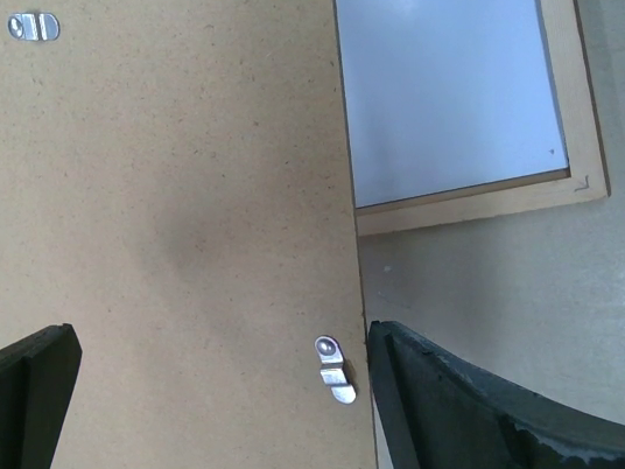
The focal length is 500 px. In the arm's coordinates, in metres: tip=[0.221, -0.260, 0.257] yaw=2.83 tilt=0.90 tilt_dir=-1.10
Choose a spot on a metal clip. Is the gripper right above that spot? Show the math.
Metal clip: pixel (327, 345)
Going straight down, the gripper lands at: (248, 322)
Offset right in the picture ≈ 0.025 m
Offset up in the picture ≈ -0.002 m
Picture right, in the arm's axes = (cos(yaw), sin(yaw)) = (cos(2.83), sin(2.83)) = (-0.952, 0.307)
Picture up, in the arm's axes = (-sin(yaw), cos(yaw)) = (-0.307, -0.952)
Move = offset right × picture right + offset up × picture up = 0.025 × (-0.952, 0.307) + (-0.002) × (-0.307, -0.952) = (-0.023, 0.010) m
Goal = tip + move = (0.221, -0.260) + (-0.023, 0.010) = (0.198, -0.250) m
Length of the move = √((-0.023)² + 0.010²) = 0.025 m
Lined up (within 0.02 m)? 0.025 ≥ 0.02, so no
